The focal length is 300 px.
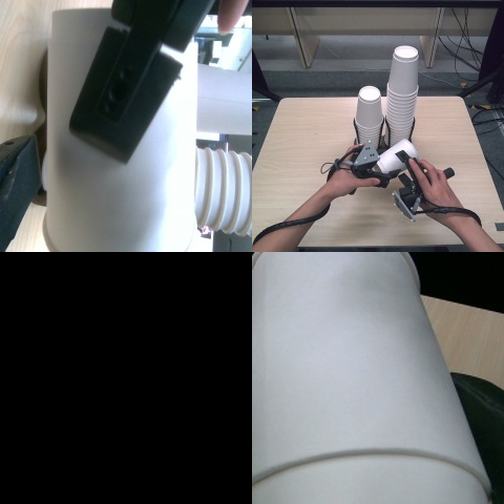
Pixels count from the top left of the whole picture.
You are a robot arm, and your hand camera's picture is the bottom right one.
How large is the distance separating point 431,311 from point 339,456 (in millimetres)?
378

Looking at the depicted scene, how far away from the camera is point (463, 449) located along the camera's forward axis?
6.9 centimetres

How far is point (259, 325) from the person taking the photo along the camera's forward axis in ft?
0.272

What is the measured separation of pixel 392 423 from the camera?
0.206ft

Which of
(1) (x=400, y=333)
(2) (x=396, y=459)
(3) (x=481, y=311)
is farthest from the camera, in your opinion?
(3) (x=481, y=311)

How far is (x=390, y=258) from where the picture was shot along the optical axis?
10.2 centimetres

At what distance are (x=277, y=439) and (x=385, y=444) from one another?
0.074 ft

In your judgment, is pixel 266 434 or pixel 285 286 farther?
pixel 285 286

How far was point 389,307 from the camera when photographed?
0.086m

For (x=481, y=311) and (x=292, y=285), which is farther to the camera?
(x=481, y=311)

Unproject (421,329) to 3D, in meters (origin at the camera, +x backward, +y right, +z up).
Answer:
(-0.090, 0.012, 0.014)

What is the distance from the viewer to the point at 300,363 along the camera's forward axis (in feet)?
0.228

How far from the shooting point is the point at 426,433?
0.214 ft

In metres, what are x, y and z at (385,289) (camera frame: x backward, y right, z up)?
(-0.090, 0.002, 0.026)

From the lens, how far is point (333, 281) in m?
0.083

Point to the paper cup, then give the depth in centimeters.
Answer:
(350, 404), 6.3 centimeters

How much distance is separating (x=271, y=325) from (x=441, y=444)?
53mm

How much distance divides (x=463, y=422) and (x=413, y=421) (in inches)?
0.73
